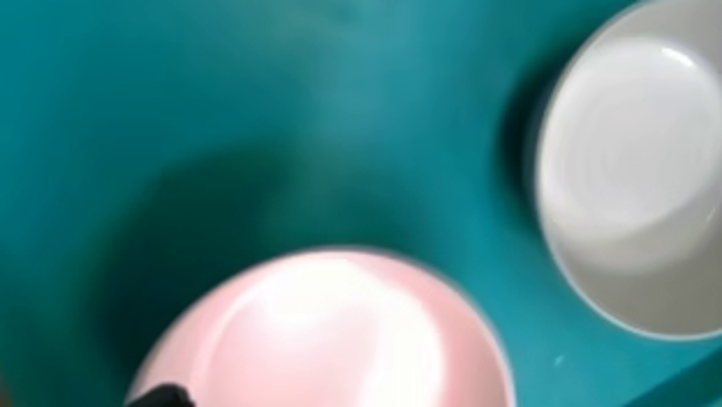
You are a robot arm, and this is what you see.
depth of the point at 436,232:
286 mm.
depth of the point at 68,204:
269 mm.
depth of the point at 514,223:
289 mm.
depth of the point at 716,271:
283 mm.
